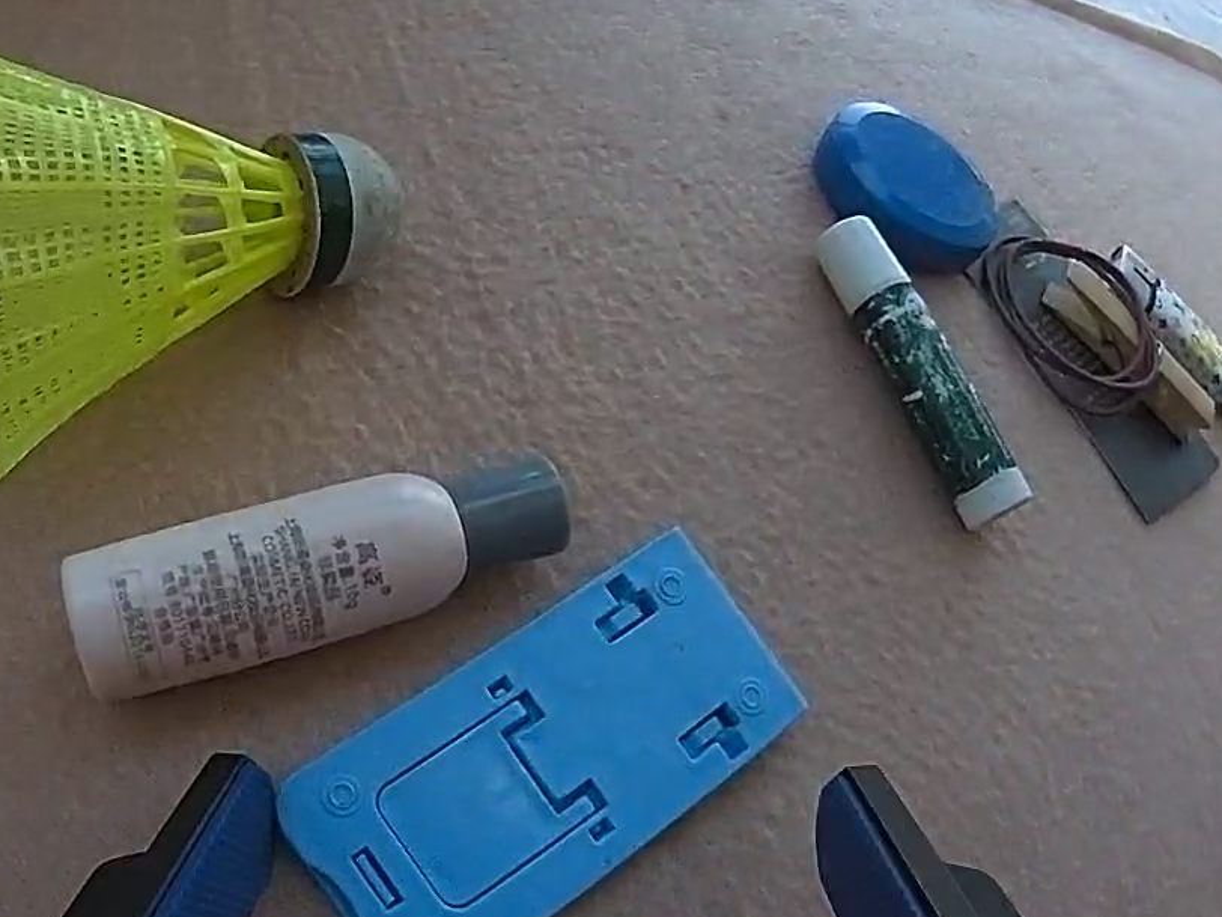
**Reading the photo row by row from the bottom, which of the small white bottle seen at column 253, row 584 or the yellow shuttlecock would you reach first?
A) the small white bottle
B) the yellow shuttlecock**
A

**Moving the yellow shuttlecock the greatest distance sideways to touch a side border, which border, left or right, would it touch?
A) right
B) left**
A

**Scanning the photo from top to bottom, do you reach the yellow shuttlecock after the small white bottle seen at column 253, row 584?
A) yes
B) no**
B

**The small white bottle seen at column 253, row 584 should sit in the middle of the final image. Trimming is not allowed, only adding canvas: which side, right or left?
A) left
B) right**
A

